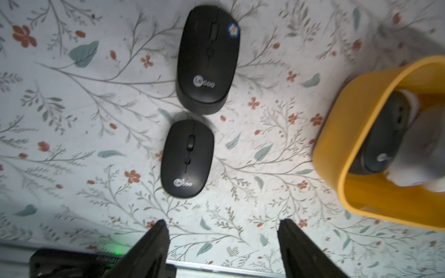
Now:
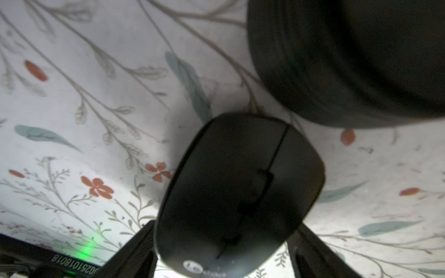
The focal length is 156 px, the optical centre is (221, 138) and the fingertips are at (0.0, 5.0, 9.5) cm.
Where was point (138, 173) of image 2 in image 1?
[152, 160]
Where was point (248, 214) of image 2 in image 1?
[191, 150]
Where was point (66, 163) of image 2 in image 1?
[118, 166]
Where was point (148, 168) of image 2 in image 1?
[156, 155]
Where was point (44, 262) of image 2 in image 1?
[92, 260]
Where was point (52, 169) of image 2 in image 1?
[110, 172]
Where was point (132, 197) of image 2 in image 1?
[150, 176]
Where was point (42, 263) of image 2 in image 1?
[90, 262]
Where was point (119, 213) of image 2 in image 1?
[143, 192]
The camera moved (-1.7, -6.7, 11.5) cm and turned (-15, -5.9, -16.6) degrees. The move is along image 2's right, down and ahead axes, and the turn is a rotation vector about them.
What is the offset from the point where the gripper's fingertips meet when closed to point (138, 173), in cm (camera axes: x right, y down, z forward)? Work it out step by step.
Same point in image 1: (152, 160)
Lens distortion: small
Without the rotation = (152, 160) rotated by (15, 5.9, 16.6) degrees = (172, 102)
Disparity in y = 102 - 173 = -71 px
Pixels from centre = 102 - 138 = -36 px
Depth = (focal length * move down - pixels from centre * move ahead) / disparity = (156 * (-6.7) - (-36) * 11.5) / (-71) = (-1045.2 - (-414)) / (-71) = -631.2 / (-71) = 8.9 cm
Right of the camera = (x - centre x) * depth / focal length = (138 - 221) * 8.9 / 156 = -4.7 cm
Down from the camera = (y - centre y) * depth / focal length = (173 - 138) * 8.9 / 156 = 2.0 cm
From the fingertips = (right, down, depth) - fingertips = (-4.7, 2.0, 8.9) - (0.0, 5.0, 9.5) = (-4.7, -3.0, -0.6) cm
Is that point where the fingertips would close? no
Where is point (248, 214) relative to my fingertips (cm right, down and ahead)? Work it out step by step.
Same point in image 1: (191, 150)
Lens distortion: small
Without the rotation = (191, 150) rotated by (15, 5.9, 16.6) degrees = (211, 103)
Disparity in y = 103 - 214 = -111 px
Pixels from centre = 103 - 138 = -35 px
Depth = (focal length * move down - pixels from centre * move ahead) / disparity = (156 * (-6.7) - (-35) * 11.5) / (-111) = (-1045.2 - (-402.5)) / (-111) = -642.7 / (-111) = 5.8 cm
Right of the camera ≈ 1.0 cm
Down from the camera ≈ 2.6 cm
From the fingertips = (right, down, depth) - fingertips = (1.0, 2.6, 5.8) - (0.0, 5.0, 9.5) = (1.0, -2.4, -3.7) cm
Is that point where the fingertips would close? no
